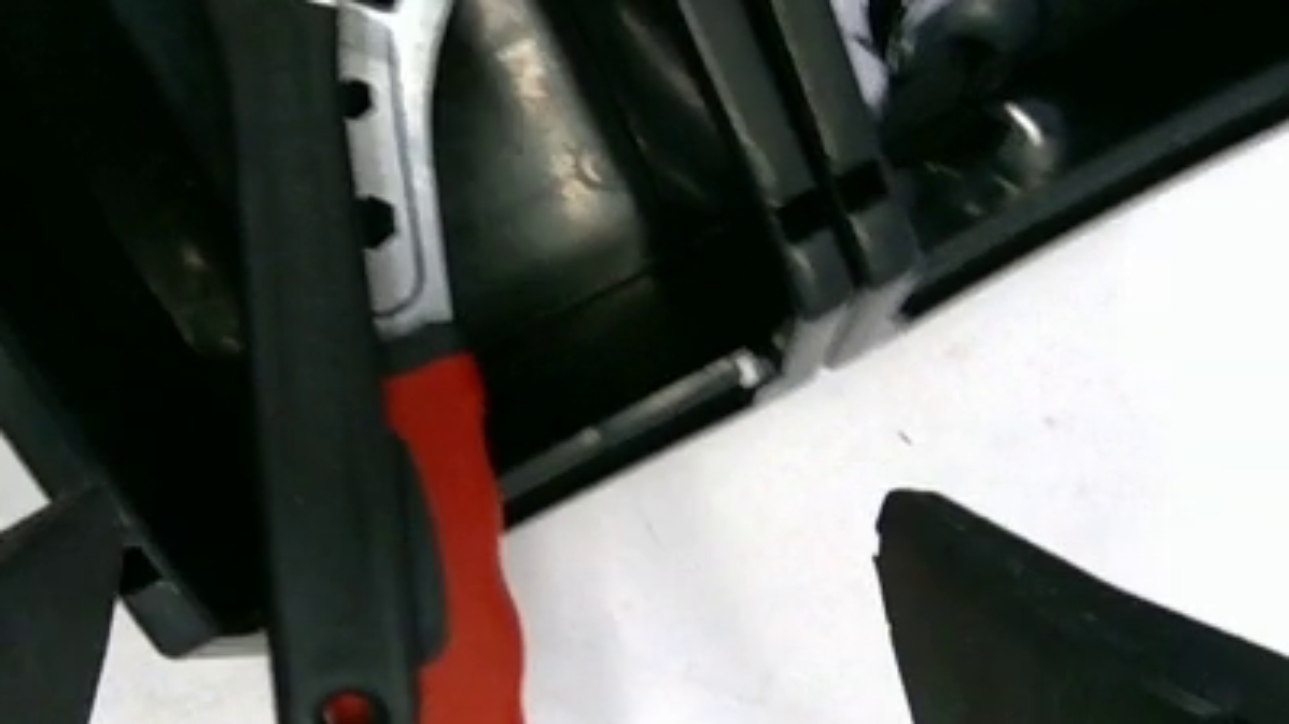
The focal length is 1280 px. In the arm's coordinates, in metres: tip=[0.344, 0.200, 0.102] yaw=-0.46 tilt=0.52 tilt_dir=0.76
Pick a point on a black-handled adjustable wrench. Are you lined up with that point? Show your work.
Black-handled adjustable wrench: pixel (289, 279)
Where the gripper would land: (417, 316)
Error right in the image ≈ -0.021 m
Error up in the image ≈ 0.010 m
Image right, in the arm's axes = (cos(yaw), sin(yaw)) = (cos(-0.46), sin(-0.46)) = (0.896, -0.444)
Image up, in the arm's axes = (-sin(yaw), cos(yaw)) = (0.444, 0.896)
Move = error right * image right + error up * image up = -0.021 * (0.896, -0.444) + 0.010 * (0.444, 0.896) = (-0.014, 0.018) m
New position = tip + move = (0.344, 0.200) + (-0.014, 0.018) = (0.330, 0.218) m
Length of the move = sqrt((-0.014)^2 + 0.018^2) = 0.023 m
Lined up (within 0.02 m)? 0.023 >= 0.02, so no
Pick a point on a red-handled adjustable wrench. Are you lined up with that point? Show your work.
Red-handled adjustable wrench: pixel (460, 586)
Where the gripper would land: (417, 316)
Error right in the image ≈ 0.004 m
Error up in the image ≈ -0.043 m
Image right, in the arm's axes = (cos(yaw), sin(yaw)) = (cos(-0.46), sin(-0.46)) = (0.896, -0.444)
Image up, in the arm's axes = (-sin(yaw), cos(yaw)) = (0.444, 0.896)
Move = error right * image right + error up * image up = 0.004 * (0.896, -0.444) + (-0.043) * (0.444, 0.896) = (-0.016, -0.040) m
New position = tip + move = (0.344, 0.200) + (-0.016, -0.040) = (0.328, 0.160) m
Length of the move = sqrt((-0.016)^2 + (-0.040)^2) = 0.043 m
Lined up (within 0.02 m)? 0.043 >= 0.02, so no
